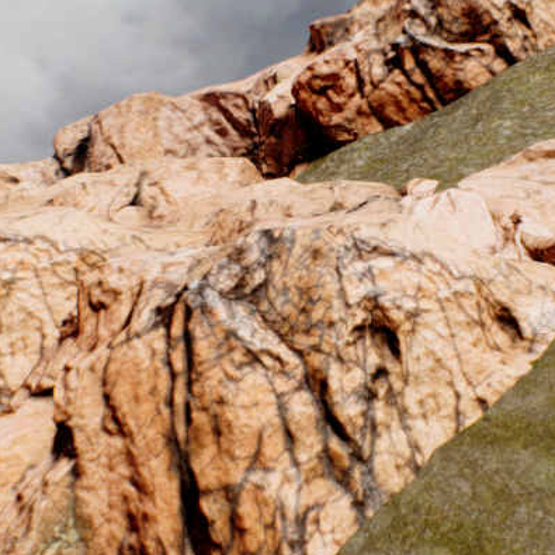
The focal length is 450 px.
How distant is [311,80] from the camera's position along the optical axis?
5297 centimetres

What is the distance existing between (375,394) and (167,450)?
19.8 feet

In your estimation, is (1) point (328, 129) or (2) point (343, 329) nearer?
(2) point (343, 329)

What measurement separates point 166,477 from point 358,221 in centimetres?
937

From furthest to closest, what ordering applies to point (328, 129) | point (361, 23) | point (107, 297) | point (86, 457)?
point (361, 23) > point (328, 129) > point (107, 297) > point (86, 457)

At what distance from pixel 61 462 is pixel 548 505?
1408cm

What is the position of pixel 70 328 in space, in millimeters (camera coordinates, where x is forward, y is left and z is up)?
(21927, 8866, -1989)

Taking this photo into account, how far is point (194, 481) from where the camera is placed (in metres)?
13.3

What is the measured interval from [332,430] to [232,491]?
2.88 m

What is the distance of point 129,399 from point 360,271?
797 centimetres

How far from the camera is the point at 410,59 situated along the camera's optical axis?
45.5 m

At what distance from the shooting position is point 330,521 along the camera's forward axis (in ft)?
38.6

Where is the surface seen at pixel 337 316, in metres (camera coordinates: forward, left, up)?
(12.75, -1.74, -1.04)

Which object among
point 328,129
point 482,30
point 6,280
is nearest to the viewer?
point 6,280

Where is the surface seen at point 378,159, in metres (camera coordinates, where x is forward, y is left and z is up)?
(43.14, -10.18, 11.94)

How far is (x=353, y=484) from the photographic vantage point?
39.6ft

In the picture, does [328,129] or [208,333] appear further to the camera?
[328,129]

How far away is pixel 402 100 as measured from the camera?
47474 mm

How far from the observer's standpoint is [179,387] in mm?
14099

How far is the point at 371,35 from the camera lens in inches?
1963

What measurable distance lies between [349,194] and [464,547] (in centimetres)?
2348

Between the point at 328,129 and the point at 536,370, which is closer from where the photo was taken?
the point at 536,370

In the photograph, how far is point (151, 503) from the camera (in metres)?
14.2
